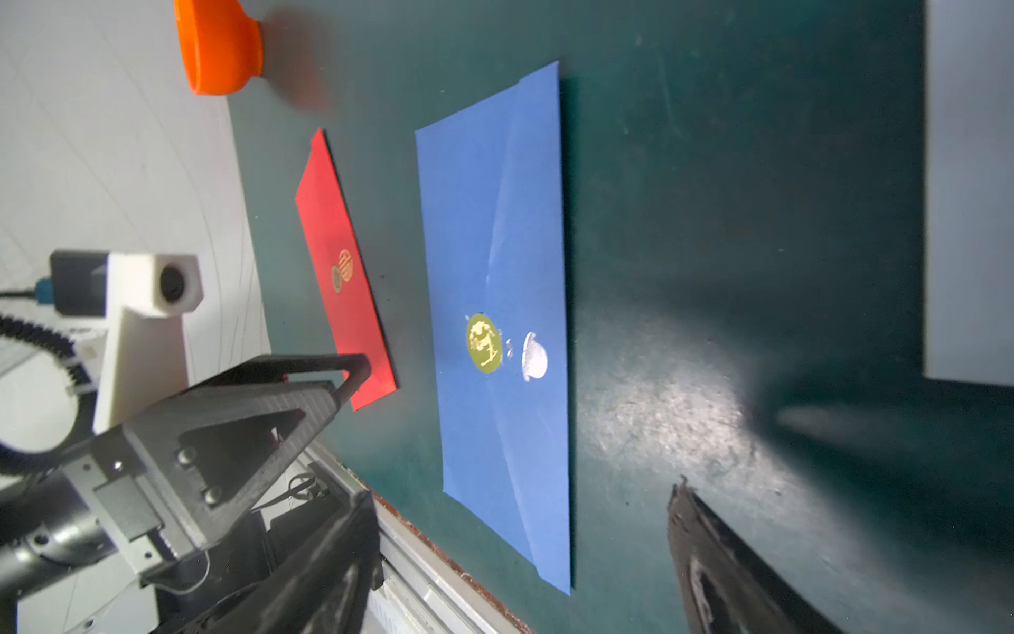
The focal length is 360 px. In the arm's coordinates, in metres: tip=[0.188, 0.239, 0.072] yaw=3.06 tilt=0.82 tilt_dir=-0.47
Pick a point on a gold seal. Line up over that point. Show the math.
Gold seal: at (480, 333)
Spot straight below the gripper: (631, 429)
Offset right in the picture ≈ -0.088 m
Offset up in the picture ≈ 0.020 m
Picture right, in the arm's axes = (cos(yaw), sin(yaw)) = (cos(3.06), sin(3.06)) = (-0.997, 0.082)
Picture up, in the arm's axes = (-sin(yaw), cos(yaw)) = (-0.082, -0.997)
Move = offset right × picture right + offset up × picture up = -0.088 × (-0.997, 0.082) + 0.020 × (-0.082, -0.997) = (0.086, -0.027) m
New position = tip + move = (0.188, 0.239) + (0.086, -0.027) = (0.274, 0.212) m
Distance to move = √(0.086² + (-0.027)²) = 0.090 m
Already lined up (within 0.02 m)? 0.090 ≥ 0.02, so no
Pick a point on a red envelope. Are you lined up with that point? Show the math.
Red envelope: at (329, 232)
Spot straight below the gripper: (631, 429)
Offset right in the picture ≈ -0.299 m
Offset up in the picture ≈ 0.073 m
Picture right, in the arm's axes = (cos(yaw), sin(yaw)) = (cos(3.06), sin(3.06)) = (-0.997, 0.082)
Picture up, in the arm's axes = (-sin(yaw), cos(yaw)) = (-0.082, -0.997)
Move = offset right × picture right + offset up × picture up = -0.299 × (-0.997, 0.082) + 0.073 × (-0.082, -0.997) = (0.292, -0.097) m
New position = tip + move = (0.188, 0.239) + (0.292, -0.097) = (0.480, 0.142) m
Distance to move = √(0.292² + (-0.097)²) = 0.308 m
Lined up (within 0.02 m)? 0.308 ≥ 0.02, so no
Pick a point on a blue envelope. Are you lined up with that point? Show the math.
Blue envelope: at (491, 150)
Spot straight below the gripper: (631, 429)
Offset right in the picture ≈ -0.077 m
Offset up in the picture ≈ 0.106 m
Picture right, in the arm's axes = (cos(yaw), sin(yaw)) = (cos(3.06), sin(3.06)) = (-0.997, 0.082)
Picture up, in the arm's axes = (-sin(yaw), cos(yaw)) = (-0.082, -0.997)
Move = offset right × picture right + offset up × picture up = -0.077 × (-0.997, 0.082) + 0.106 × (-0.082, -0.997) = (0.068, -0.112) m
New position = tip + move = (0.188, 0.239) + (0.068, -0.112) = (0.256, 0.127) m
Distance to move = √(0.068² + (-0.112)²) = 0.131 m
Lined up (within 0.02 m)? 0.131 ≥ 0.02, so no
